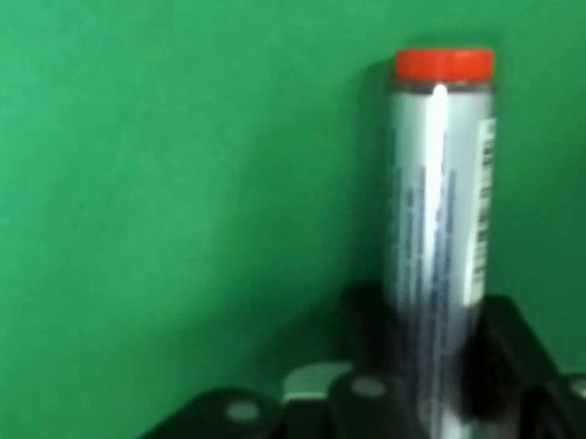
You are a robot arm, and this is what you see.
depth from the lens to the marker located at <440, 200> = 15.0 centimetres
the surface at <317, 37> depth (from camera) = 16.1 centimetres
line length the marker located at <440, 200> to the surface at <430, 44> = 3.3 centimetres
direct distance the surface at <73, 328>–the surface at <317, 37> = 7.0 centimetres
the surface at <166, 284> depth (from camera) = 16.4 centimetres
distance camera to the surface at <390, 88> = 15.4 centimetres
